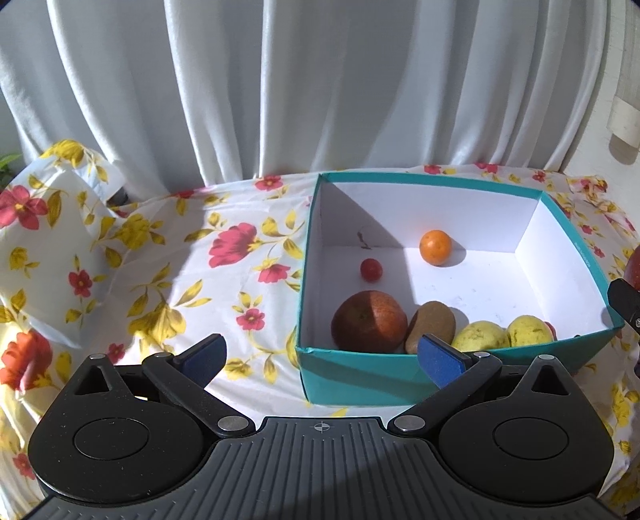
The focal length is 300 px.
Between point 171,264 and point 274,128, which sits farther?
point 274,128

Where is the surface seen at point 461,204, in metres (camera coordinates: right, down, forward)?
(0.169, -0.071, 0.326)

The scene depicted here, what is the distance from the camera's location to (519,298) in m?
0.317

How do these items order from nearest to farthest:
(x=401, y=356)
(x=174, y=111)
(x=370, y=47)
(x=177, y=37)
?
(x=401, y=356)
(x=177, y=37)
(x=370, y=47)
(x=174, y=111)

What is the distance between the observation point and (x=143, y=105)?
372mm

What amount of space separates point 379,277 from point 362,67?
1.030ft

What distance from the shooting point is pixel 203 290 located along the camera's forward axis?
0.347 meters

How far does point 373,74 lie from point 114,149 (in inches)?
16.67

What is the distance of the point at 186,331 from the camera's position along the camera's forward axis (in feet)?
1.004

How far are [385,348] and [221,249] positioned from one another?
0.849ft

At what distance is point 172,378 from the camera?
0.250 feet

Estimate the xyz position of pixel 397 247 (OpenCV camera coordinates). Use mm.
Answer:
(100, -22, 382)

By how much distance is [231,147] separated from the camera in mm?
431

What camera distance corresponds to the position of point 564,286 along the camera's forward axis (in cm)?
25.8

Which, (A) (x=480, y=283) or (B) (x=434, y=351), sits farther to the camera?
(A) (x=480, y=283)

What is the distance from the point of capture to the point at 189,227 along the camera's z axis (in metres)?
0.432

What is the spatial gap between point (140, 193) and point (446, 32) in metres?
0.581

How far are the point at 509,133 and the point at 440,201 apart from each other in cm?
34.7

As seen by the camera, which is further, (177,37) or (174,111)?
(174,111)

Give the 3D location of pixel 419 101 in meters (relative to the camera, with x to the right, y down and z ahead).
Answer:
(0.169, -0.277, 0.437)

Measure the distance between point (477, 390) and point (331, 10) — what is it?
0.443 metres

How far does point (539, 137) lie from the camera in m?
0.502

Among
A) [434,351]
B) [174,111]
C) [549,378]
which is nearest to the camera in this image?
[549,378]
